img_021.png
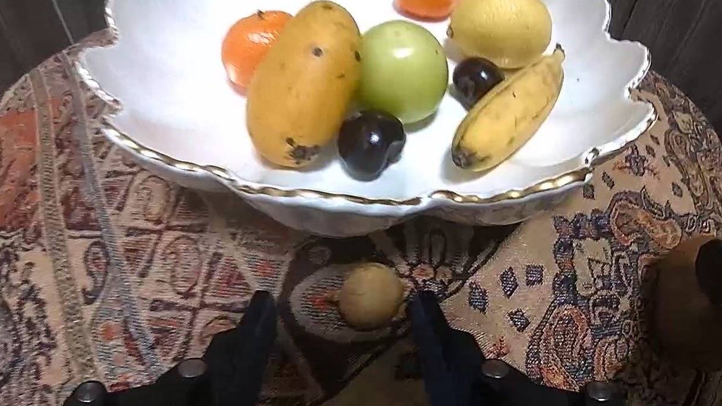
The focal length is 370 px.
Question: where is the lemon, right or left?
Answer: right

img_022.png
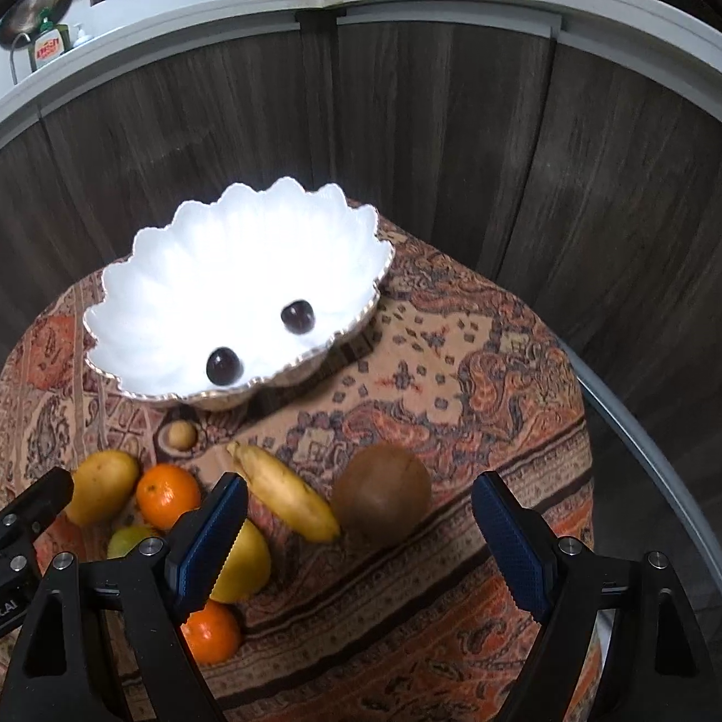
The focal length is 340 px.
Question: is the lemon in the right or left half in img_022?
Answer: left

